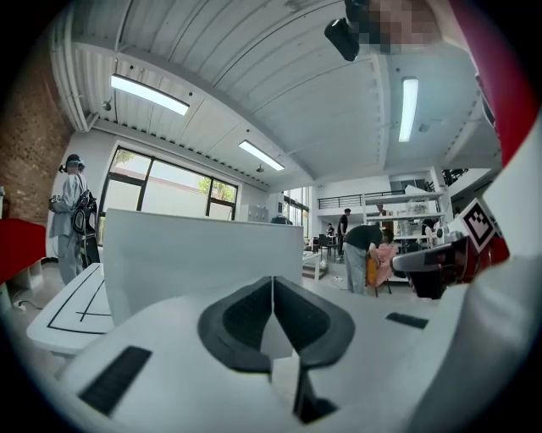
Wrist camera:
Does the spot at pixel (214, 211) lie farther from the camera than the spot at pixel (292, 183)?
no
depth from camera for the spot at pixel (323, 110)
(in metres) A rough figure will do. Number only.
1.6
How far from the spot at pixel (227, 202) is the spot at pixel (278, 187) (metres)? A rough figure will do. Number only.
1.9
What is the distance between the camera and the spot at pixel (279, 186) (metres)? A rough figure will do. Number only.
4.6
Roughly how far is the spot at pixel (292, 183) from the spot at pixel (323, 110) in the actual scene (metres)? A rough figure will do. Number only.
2.7
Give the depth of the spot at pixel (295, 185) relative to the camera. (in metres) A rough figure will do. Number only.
4.1
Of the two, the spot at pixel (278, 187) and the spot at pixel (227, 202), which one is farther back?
spot at pixel (278, 187)
